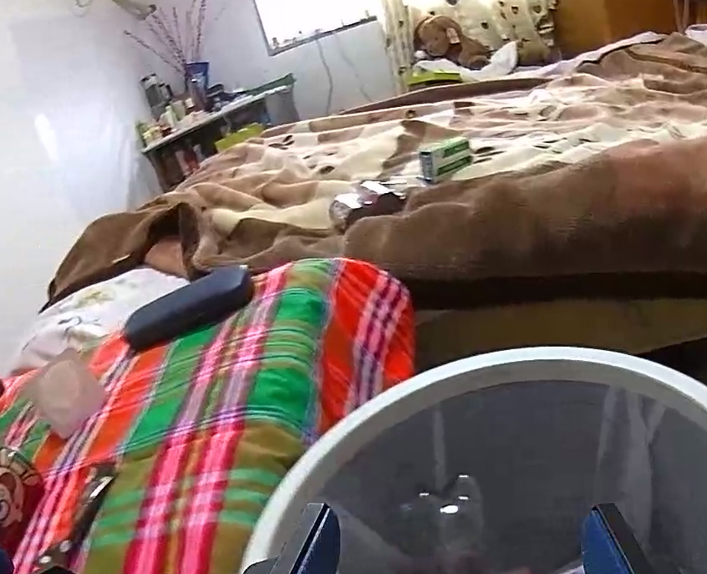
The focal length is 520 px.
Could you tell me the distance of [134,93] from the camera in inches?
95.91

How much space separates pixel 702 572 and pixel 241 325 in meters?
0.380

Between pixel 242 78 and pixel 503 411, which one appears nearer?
pixel 503 411

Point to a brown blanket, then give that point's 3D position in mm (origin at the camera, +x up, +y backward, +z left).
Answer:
(637, 185), at (140, -561, -339)

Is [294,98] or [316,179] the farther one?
[294,98]

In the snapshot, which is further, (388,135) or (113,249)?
(388,135)

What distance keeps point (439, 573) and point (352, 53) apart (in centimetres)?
273.1

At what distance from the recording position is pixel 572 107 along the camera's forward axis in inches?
42.64

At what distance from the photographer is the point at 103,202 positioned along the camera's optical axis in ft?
6.827

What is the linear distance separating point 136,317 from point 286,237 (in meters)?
0.321

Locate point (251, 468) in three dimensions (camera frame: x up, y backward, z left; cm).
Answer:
(-9.8, -27.2, 6.0)

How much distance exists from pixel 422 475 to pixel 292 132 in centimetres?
159.2

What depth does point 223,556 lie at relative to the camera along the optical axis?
0.708 ft

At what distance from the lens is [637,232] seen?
550mm

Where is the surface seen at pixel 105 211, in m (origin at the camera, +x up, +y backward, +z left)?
(0.370, -2.081, 1.098)

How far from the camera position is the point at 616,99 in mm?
1071

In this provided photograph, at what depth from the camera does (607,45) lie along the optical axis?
5.426 ft

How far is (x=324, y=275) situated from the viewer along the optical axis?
50.4 centimetres
